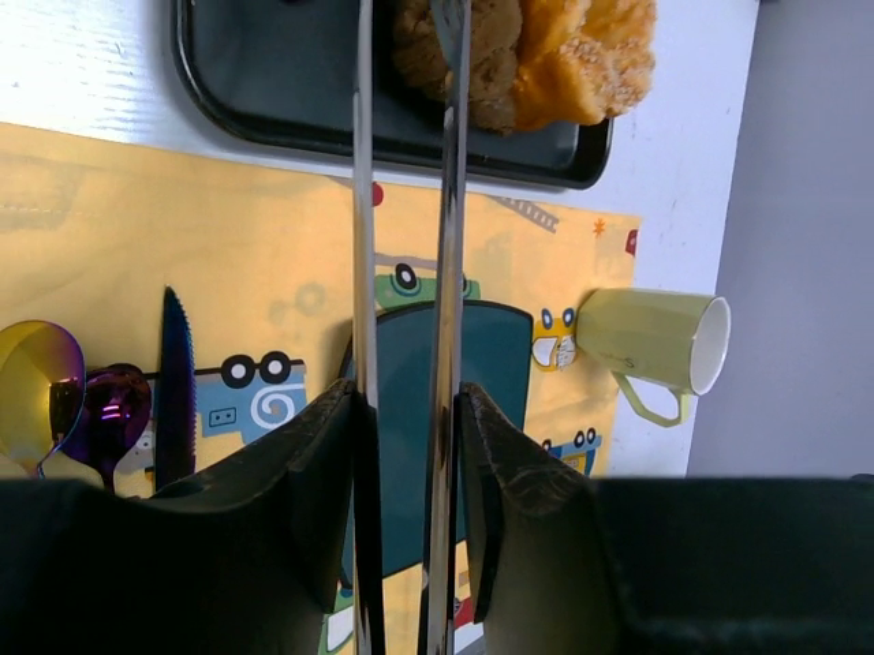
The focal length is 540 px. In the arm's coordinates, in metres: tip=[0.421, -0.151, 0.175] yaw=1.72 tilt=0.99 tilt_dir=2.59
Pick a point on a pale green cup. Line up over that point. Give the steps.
Pale green cup: at (656, 348)
Where the gripper would land: (191, 322)
Gap right in the image ≈ 0.331 m
Gap up in the image ≈ -0.051 m
Image right, in the arm's axes = (cos(yaw), sin(yaw)) = (cos(1.72), sin(1.72)) = (-0.149, 0.989)
Image up, in the arm's axes = (-sin(yaw), cos(yaw)) = (-0.989, -0.149)
Move = gap right · image right + gap up · image up = 0.331 · (-0.149, 0.989) + (-0.051) · (-0.989, -0.149) = (0.001, 0.335) m
New position = tip + move = (0.421, -0.151) + (0.001, 0.335) = (0.422, 0.184) m
Length of the move = √(0.001² + 0.335²) = 0.335 m
Already lined up (within 0.02 m)? 0.335 ≥ 0.02, so no
